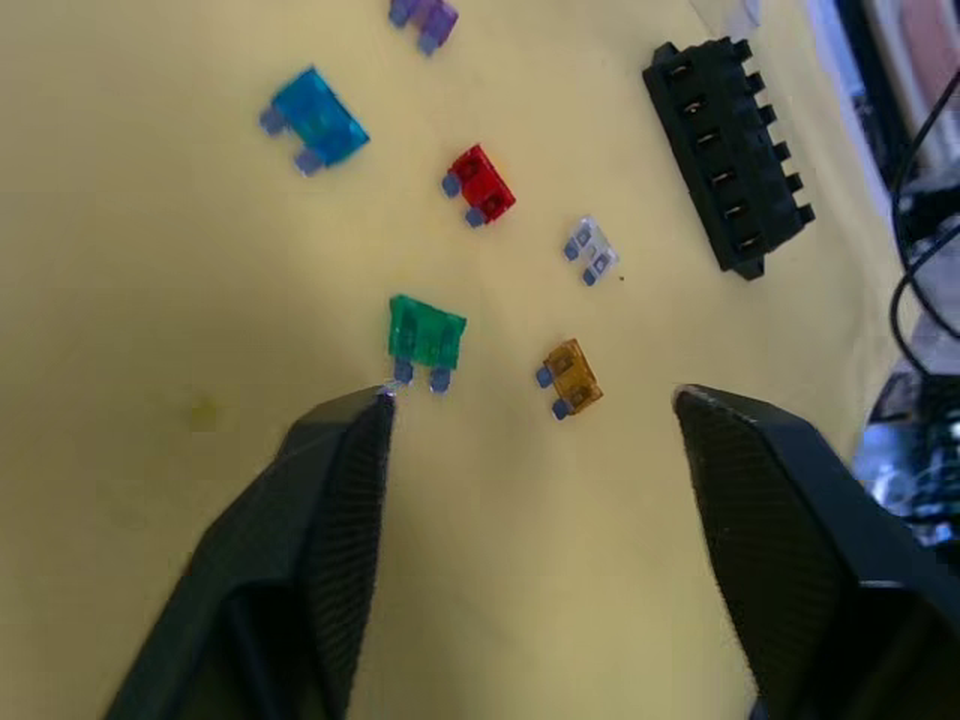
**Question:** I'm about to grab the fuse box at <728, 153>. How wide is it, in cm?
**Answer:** It's about 3.9 centimeters across.

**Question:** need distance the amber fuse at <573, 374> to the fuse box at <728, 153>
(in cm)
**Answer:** roughly 14.4 centimeters

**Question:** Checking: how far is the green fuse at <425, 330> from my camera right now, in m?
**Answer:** Close to 0.128 meters.

